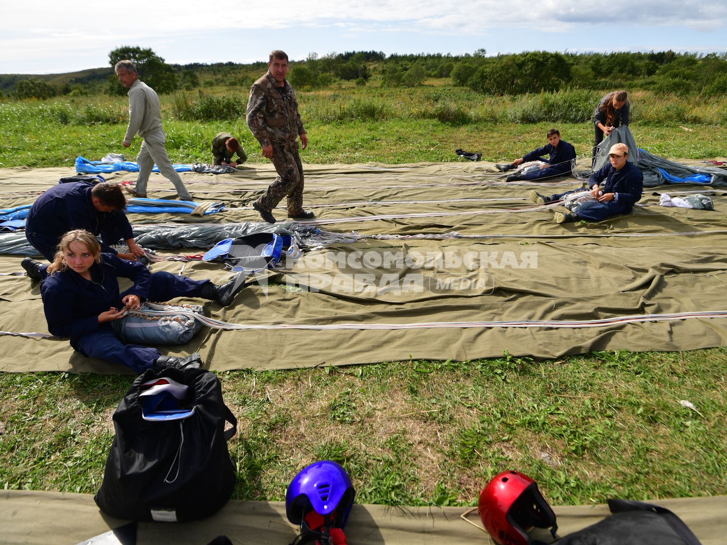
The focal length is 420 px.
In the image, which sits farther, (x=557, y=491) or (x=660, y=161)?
(x=660, y=161)

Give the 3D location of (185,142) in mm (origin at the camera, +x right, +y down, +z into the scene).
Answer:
(-4711, -3445, 11225)

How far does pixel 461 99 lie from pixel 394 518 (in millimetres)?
20741

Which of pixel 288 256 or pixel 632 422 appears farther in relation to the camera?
pixel 288 256

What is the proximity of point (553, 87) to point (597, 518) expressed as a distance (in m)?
35.5

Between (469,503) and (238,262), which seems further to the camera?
(238,262)

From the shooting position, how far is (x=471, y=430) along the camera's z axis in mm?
2663

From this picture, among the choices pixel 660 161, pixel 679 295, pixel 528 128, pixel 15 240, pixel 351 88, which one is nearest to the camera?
pixel 679 295

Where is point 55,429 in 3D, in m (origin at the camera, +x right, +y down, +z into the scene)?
(-2.00, 1.03, 2.77)

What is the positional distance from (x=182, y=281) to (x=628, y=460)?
3.70 meters

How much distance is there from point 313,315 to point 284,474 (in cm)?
157

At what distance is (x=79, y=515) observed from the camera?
7.25 ft

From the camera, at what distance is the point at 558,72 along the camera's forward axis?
34.0 metres

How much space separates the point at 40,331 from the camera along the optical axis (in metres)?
3.60

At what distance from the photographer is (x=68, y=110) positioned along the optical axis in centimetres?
1523

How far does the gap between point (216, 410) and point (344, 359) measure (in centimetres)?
123

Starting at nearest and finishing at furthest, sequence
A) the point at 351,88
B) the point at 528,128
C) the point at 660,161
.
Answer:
the point at 660,161 < the point at 528,128 < the point at 351,88

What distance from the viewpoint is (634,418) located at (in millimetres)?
2690

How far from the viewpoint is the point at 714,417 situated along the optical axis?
267 centimetres

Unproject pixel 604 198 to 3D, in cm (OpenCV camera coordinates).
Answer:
(326, -100, 557)

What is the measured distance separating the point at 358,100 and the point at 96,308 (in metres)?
13.3

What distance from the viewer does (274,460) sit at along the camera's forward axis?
2518 mm

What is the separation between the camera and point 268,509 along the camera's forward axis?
2230mm
